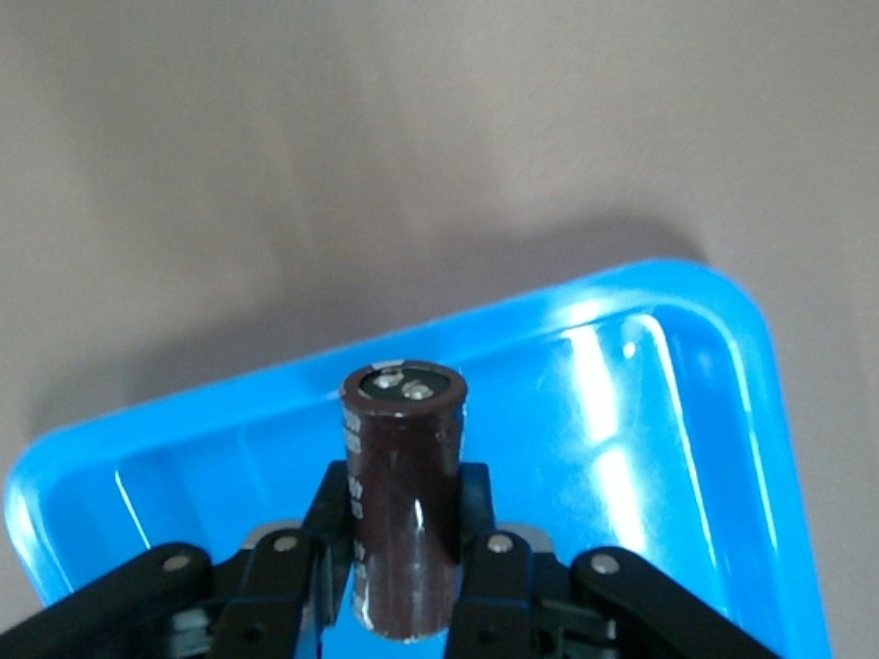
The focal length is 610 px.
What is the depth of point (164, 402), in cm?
19.2
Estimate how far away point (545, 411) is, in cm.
22.1
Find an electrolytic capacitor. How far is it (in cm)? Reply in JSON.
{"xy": [406, 497], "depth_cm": 13.6}
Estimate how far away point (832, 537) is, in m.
0.235
